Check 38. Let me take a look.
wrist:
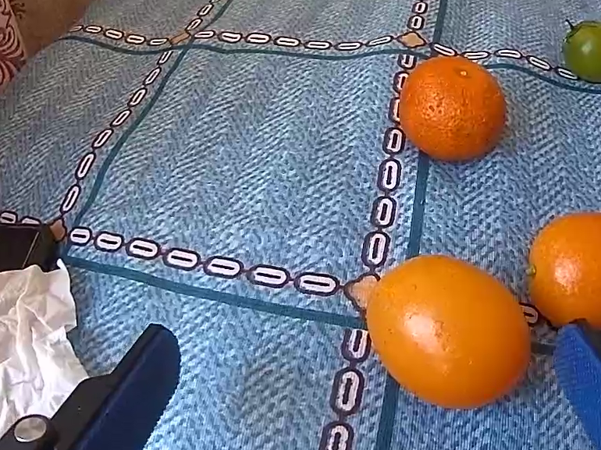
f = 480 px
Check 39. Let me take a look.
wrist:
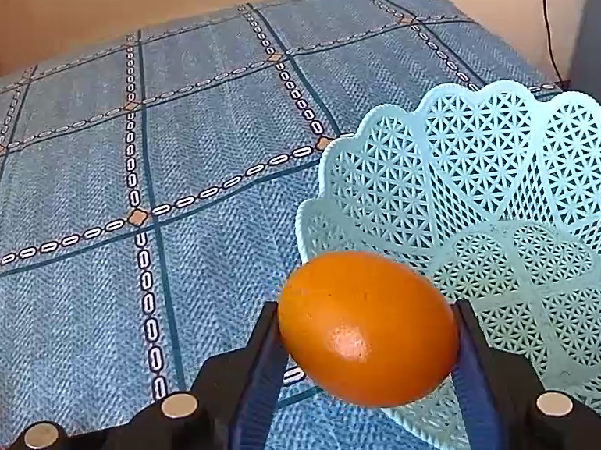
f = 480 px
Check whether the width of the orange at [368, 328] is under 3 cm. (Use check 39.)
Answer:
No.
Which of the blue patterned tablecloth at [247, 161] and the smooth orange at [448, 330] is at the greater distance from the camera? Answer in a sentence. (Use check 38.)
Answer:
The farther one is the blue patterned tablecloth.
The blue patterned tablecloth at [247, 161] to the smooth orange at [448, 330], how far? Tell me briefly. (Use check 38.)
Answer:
Approximately 11.0 cm.
